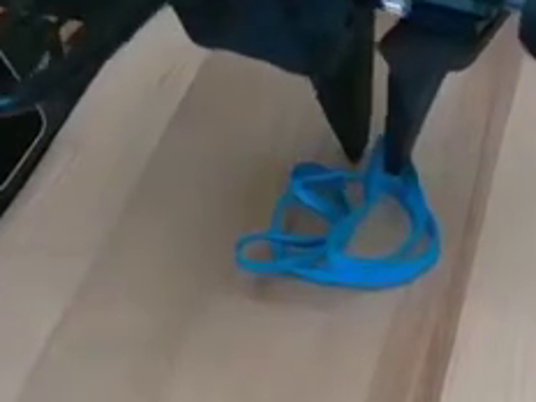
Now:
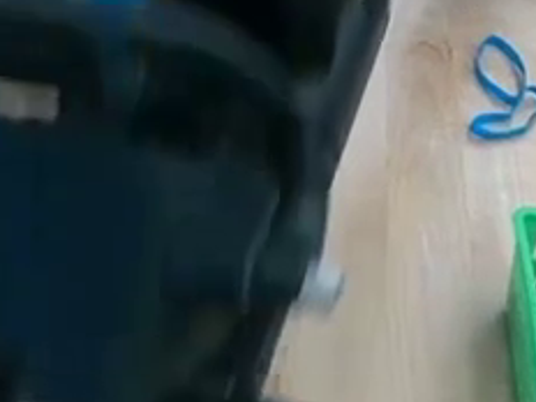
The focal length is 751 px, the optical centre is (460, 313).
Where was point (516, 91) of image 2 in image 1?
out of view
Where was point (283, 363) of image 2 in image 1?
out of view
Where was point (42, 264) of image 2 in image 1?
moved
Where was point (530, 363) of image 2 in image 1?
out of view
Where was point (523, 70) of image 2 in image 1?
out of view
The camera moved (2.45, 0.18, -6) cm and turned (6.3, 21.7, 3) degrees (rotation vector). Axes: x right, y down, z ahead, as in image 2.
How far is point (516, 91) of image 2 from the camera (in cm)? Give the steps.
Same point in image 1: out of view, so can't triangulate
Depth by eye ≈ 52.3 cm
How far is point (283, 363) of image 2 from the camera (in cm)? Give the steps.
Same point in image 1: out of view, so can't triangulate
Depth by eye ≈ 32.8 cm
